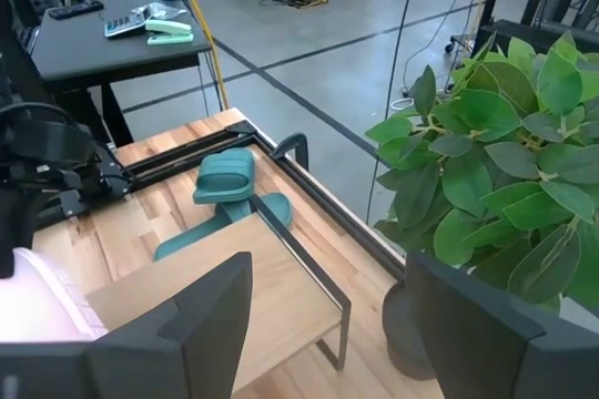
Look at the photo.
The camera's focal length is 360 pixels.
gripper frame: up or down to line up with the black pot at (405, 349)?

down

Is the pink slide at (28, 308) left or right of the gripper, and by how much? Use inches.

9.3 to the left

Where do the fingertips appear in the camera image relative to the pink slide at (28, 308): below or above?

above

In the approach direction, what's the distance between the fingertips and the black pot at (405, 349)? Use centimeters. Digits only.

24.4

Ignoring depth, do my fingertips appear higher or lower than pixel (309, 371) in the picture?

higher

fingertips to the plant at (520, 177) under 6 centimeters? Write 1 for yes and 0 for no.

0

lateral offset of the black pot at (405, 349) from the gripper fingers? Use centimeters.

11.7 to the right

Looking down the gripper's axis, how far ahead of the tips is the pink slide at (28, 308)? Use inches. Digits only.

5.9

